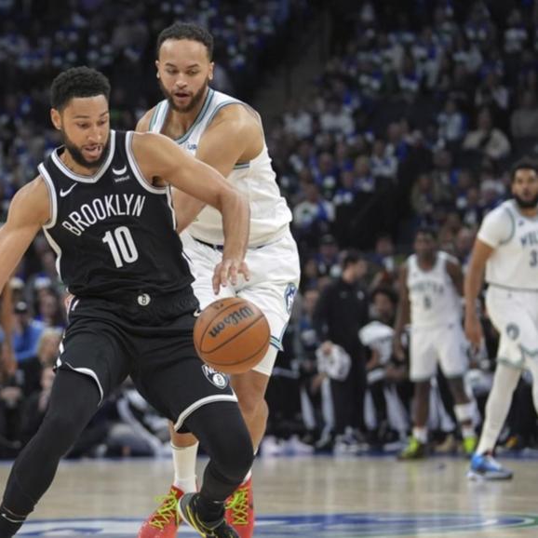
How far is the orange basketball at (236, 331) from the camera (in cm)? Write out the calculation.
Edge pixels: (193, 335), (270, 335)
Physical size ≈ 26.6 cm
Apparent size = 270 - 193 = 77 px
Focal length ≈ 2700 px
Depth = focal length * physical size / apparent size = 2700 * 26.6 / 77 = 932.7 cm
